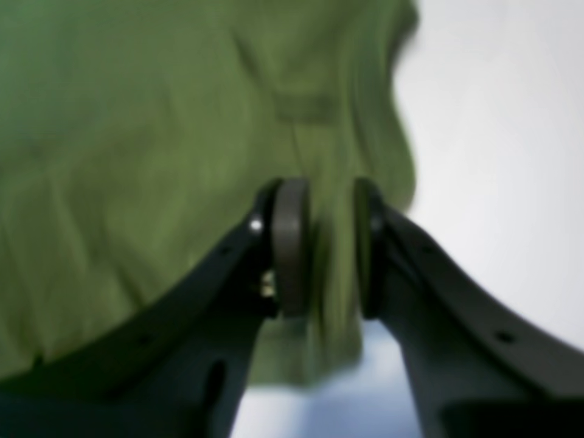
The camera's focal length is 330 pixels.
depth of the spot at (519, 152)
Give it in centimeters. Around 16.7 centimeters
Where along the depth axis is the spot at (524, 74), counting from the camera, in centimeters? Around 16.9 centimeters
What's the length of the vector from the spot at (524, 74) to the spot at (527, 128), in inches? Around 1.2 inches
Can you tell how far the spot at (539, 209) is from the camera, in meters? Around 0.163 meters
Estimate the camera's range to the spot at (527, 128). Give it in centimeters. Around 16.7 centimeters
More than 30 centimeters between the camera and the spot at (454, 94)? No
